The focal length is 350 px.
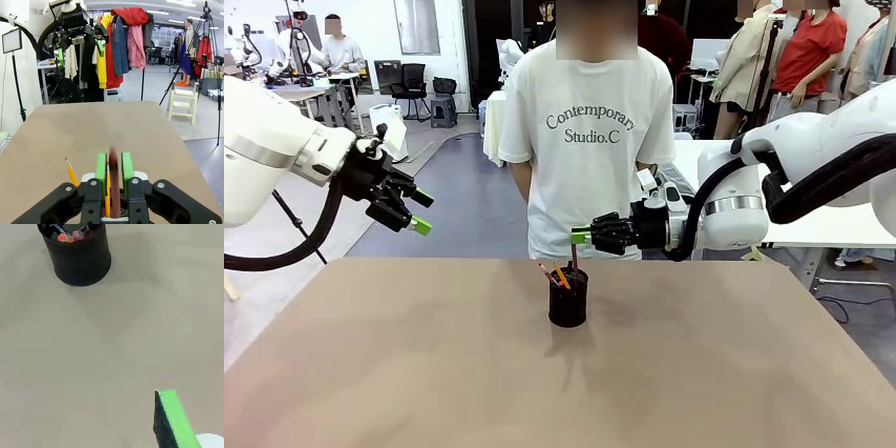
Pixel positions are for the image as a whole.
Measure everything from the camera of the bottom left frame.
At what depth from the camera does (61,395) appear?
16.70 inches

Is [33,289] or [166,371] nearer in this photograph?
[166,371]

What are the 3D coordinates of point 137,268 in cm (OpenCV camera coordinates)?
(3.7, -9.2, 48.1)

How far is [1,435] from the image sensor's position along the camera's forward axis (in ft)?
1.339

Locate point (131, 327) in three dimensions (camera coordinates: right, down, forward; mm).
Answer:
(24, -10, 451)

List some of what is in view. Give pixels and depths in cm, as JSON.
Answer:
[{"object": "pen holder", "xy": [78, 252], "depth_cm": 41.0}]

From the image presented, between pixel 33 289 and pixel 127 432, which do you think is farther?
pixel 33 289

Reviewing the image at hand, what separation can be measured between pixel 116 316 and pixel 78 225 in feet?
0.414

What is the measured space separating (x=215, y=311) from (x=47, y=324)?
222 mm

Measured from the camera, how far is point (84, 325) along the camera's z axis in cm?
45.6

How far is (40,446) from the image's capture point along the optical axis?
40.2 centimetres

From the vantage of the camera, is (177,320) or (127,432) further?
(177,320)

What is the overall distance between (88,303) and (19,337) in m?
0.102

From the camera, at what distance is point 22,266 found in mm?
496

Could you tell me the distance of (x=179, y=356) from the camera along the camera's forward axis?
43.2cm

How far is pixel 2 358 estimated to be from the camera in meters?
0.445

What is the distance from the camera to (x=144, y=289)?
46.9cm

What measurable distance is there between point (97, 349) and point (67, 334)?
44 millimetres
